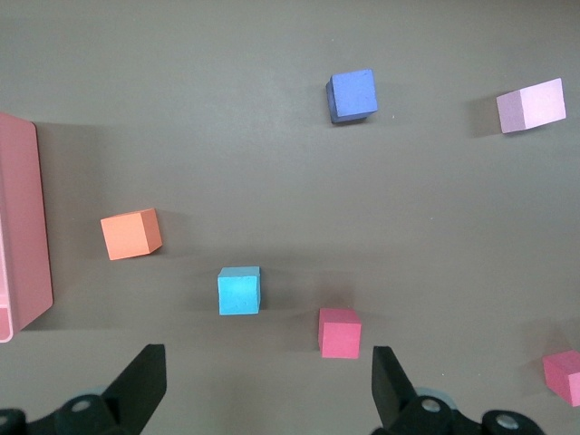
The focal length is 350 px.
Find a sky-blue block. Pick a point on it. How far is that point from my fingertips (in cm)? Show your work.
Where the fingertips would meet: pixel (270, 354), depth ≈ 16.4 cm
Sky-blue block: pixel (238, 283), depth ≈ 52.8 cm
Ahead = object depth - fingertip depth = 52.8 - 16.4 = 36.4 cm
Right of the fingertips ≈ -7.1 cm
Down from the fingertips ≈ 3.1 cm
Distance = √(ahead² + right² + down²) = √(36.4² + (-7.1)² + 3.1²) = 37.2 cm
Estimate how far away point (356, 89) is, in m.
0.495
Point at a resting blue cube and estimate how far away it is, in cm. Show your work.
Pixel: (351, 92)
Edges: (348, 73), (355, 118)
Apparent size = √((355 - 348)² + (118 - 73)²) = 46 px
True size ≈ 6.3 cm
Depth = focal length × true size / apparent size = 350 × 6.3 / 46 = 47.9 cm
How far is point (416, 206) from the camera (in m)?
0.583
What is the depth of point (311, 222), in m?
0.580
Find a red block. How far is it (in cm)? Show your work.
Pixel: (339, 325)
Edges: (338, 357), (340, 309)
Apparent size = √((340 - 338)² + (357 - 309)²) = 48 px
True size ≈ 7.7 cm
Depth = focal length × true size / apparent size = 350 × 7.7 / 48 = 56.1 cm
